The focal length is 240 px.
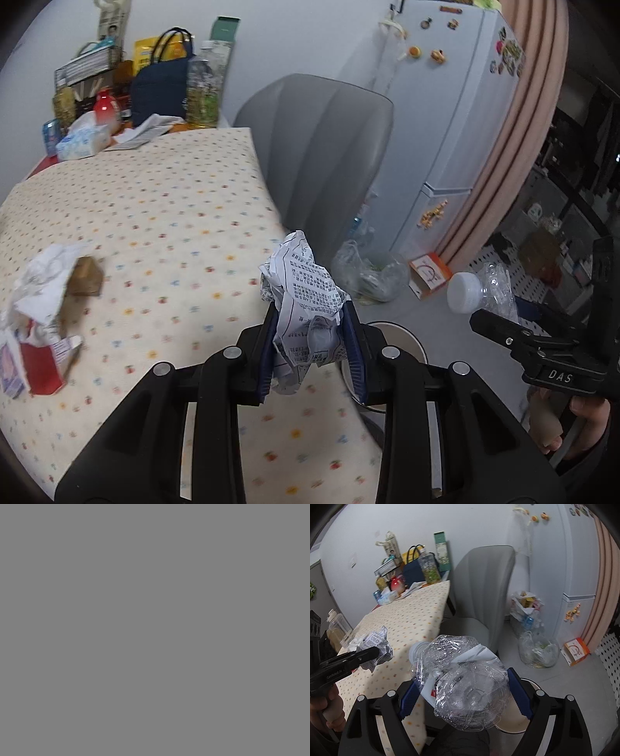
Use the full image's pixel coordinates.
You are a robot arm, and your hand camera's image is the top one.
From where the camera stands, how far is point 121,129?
17.90 inches

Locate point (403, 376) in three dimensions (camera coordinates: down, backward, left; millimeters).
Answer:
(39, -62, -29)

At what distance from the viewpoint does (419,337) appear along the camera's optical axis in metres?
1.030

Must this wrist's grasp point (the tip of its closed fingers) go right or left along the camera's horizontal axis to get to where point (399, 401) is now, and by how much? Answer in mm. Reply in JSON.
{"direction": "right", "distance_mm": 24}

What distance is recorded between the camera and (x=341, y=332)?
0.108m

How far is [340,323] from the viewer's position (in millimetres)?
110

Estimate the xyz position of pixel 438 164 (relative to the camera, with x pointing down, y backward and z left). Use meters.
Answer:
(-0.333, -0.797, -0.509)

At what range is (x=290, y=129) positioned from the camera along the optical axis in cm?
62.3

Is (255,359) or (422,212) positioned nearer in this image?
(255,359)

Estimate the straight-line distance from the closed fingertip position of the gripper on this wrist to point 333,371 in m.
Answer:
0.082

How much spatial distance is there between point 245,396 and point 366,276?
990mm

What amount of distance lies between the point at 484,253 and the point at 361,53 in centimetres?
182.6

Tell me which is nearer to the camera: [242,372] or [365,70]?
[242,372]

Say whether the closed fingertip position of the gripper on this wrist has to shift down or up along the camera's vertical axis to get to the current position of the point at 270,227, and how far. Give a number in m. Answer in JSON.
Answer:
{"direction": "up", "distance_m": 0.060}

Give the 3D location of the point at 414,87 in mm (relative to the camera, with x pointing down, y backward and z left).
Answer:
(-673, -763, -437)

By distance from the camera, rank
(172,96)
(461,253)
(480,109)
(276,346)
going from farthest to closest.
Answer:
(461,253) > (480,109) > (172,96) > (276,346)

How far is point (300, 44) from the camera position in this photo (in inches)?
28.35

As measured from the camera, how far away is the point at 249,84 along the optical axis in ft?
2.568

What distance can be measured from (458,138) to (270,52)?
2.649 feet

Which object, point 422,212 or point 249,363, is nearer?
point 249,363

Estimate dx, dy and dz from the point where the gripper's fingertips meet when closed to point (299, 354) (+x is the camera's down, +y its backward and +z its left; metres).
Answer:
(0.012, 0.032, 0.004)

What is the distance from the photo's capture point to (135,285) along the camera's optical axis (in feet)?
0.606

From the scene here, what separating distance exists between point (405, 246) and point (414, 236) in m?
0.066

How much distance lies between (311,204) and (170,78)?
52.8 cm

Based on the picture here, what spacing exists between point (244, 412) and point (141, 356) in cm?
9.3

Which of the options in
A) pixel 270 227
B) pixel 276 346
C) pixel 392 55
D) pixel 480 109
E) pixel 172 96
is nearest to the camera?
pixel 276 346

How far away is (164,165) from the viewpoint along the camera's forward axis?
0.340 metres
